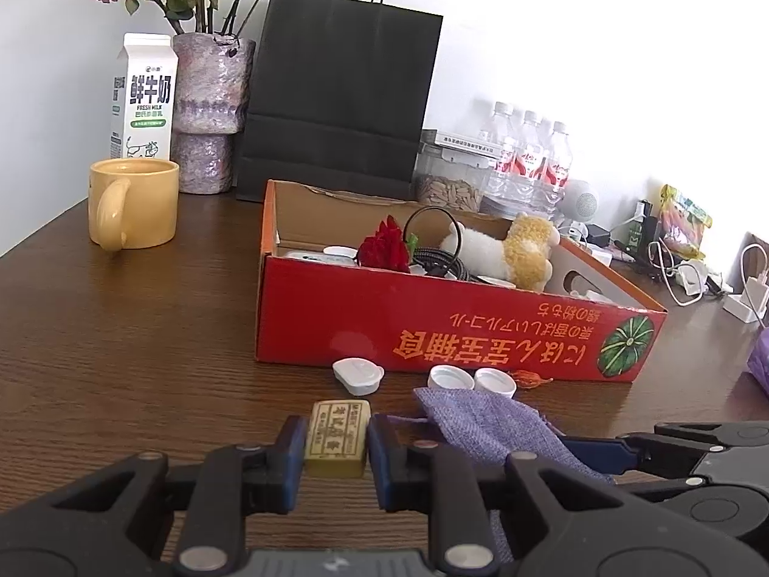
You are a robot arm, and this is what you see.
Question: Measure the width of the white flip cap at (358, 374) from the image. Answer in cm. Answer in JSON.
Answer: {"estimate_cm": 3.1}

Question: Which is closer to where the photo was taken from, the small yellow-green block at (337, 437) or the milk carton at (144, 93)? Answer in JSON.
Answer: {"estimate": "small yellow-green block"}

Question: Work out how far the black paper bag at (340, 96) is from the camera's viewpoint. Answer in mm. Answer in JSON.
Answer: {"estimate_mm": 592}

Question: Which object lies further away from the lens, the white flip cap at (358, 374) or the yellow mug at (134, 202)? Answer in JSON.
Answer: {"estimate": "yellow mug"}

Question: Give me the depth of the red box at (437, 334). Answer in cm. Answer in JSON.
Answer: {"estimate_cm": 28.2}

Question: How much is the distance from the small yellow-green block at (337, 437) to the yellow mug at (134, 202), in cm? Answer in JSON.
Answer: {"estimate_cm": 34.5}

